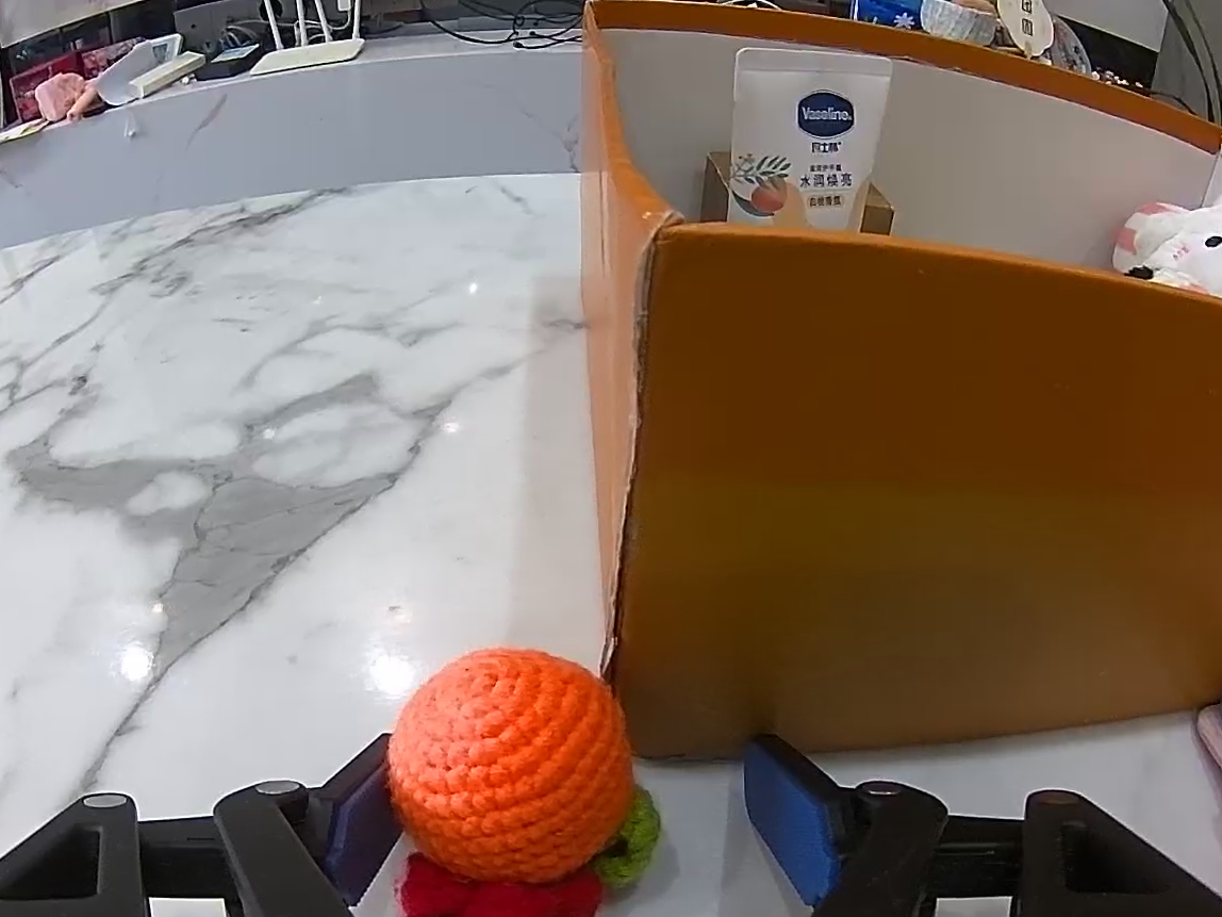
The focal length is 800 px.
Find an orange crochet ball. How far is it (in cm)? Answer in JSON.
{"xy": [507, 764], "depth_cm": 11.6}
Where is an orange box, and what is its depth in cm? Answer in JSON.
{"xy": [944, 480], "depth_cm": 10.6}
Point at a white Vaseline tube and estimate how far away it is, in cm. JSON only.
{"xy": [808, 110], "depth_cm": 18.4}
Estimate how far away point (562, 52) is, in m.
1.086
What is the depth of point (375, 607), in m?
0.193
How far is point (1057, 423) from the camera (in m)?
0.098
